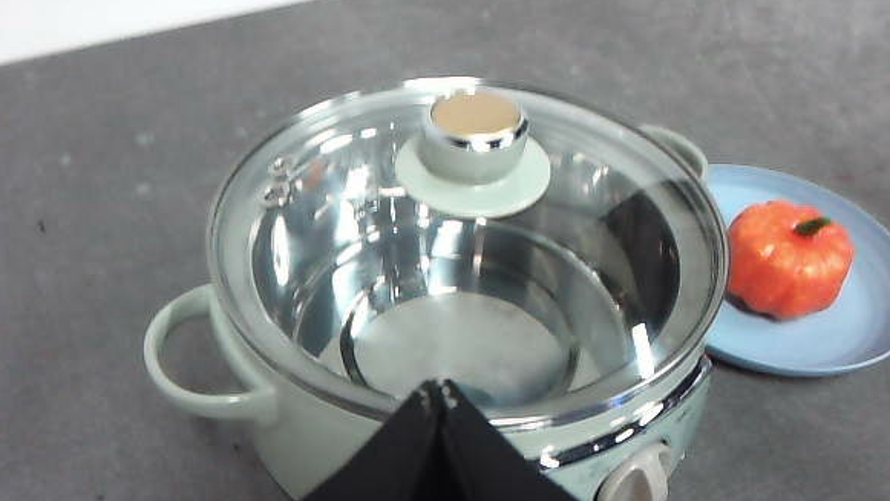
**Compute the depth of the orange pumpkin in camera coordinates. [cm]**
43.3

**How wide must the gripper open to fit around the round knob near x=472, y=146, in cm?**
4.0

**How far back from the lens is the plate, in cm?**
45.5

